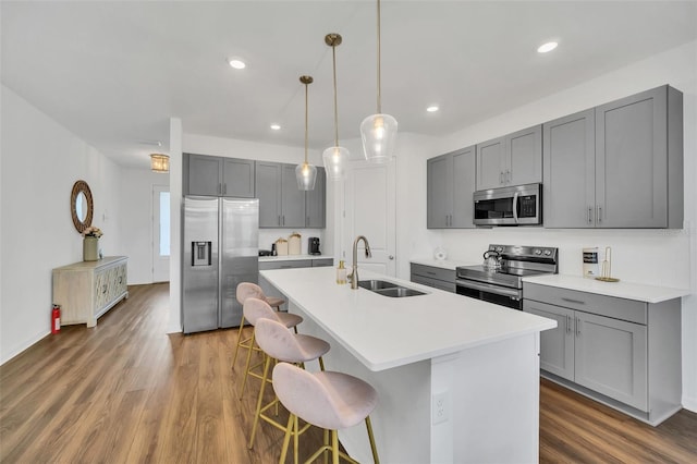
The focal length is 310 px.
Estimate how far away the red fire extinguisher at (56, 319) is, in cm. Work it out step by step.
Edge pixels: (56, 304), (55, 333)
Actual size ≈ 36.8 cm
Apparent size = √((56 − 55)² + (333 − 304)²) = 29 px
Depth = focal length × actual size ÷ apparent size = 310 × 36.8 ÷ 29 = 393.4 cm
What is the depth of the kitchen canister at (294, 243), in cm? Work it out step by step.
Edge pixels: (295, 232), (295, 255)
Actual size ≈ 38.2 cm
Apparent size = 255 − 232 = 23 px
Depth = focal length × actual size ÷ apparent size = 310 × 38.2 ÷ 23 = 514.9 cm
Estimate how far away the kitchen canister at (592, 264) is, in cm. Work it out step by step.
Edge pixels: (590, 247), (591, 278)
Actual size ≈ 27.6 cm
Apparent size = √((591 − 590)² + (278 − 247)²) = 31 px
Depth = focal length × actual size ÷ apparent size = 310 × 27.6 ÷ 31 = 276.0 cm
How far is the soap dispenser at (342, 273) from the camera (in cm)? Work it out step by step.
Edge pixels: (342, 259), (341, 284)
Actual size ≈ 19.5 cm
Apparent size = √((342 − 341)² + (284 − 259)²) = 25 px
Depth = focal length × actual size ÷ apparent size = 310 × 19.5 ÷ 25 = 241.8 cm
